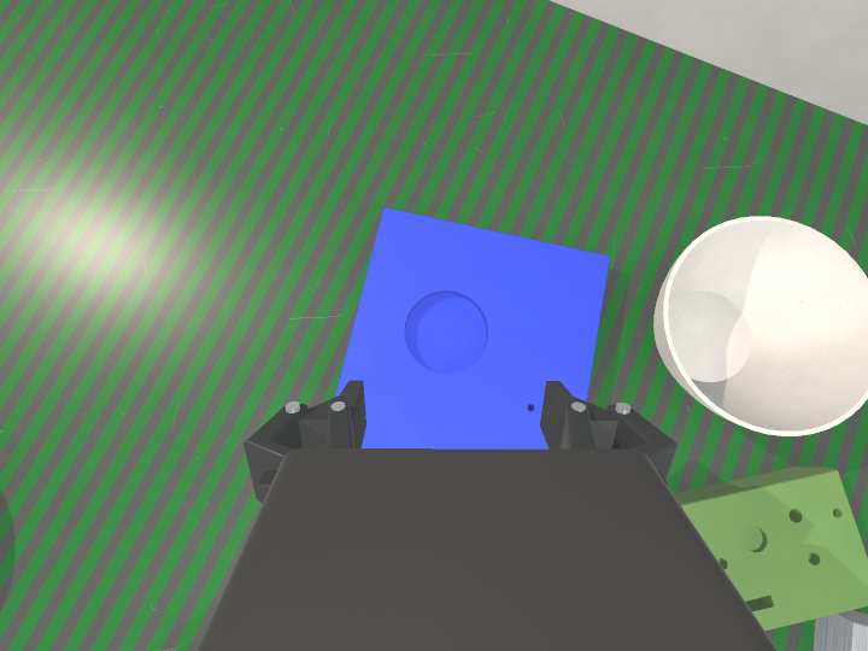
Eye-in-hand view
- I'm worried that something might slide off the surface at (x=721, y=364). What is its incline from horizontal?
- about 0°
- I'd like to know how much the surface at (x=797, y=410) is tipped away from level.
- about 68°
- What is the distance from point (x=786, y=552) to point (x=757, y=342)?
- about 0.113 metres
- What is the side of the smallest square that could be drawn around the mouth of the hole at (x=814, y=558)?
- about 0.006 metres
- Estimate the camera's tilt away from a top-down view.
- about 9°
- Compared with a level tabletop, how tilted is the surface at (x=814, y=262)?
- about 70°
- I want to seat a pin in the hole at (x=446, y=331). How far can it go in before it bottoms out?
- about 0.007 metres
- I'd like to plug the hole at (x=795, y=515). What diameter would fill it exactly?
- about 0.007 metres
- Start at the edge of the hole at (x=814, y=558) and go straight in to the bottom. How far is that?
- about 0.005 metres
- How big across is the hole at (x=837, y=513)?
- about 0.005 metres
